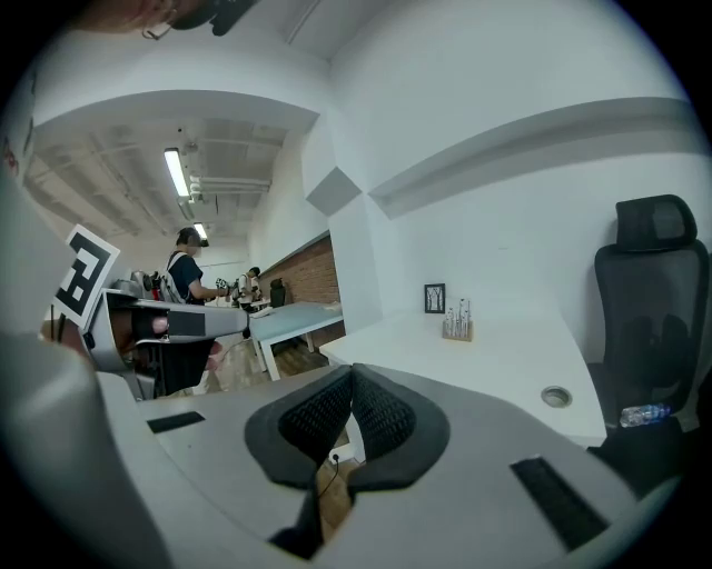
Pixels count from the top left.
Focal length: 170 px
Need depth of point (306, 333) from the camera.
216.0 cm.
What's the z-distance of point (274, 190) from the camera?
230.4 cm.
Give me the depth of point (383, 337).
64.5 cm.
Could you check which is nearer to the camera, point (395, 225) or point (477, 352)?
Point (477, 352).
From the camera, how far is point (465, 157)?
57.9 cm.
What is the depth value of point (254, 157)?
199.2 cm.
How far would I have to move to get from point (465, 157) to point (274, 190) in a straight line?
261.8 cm.
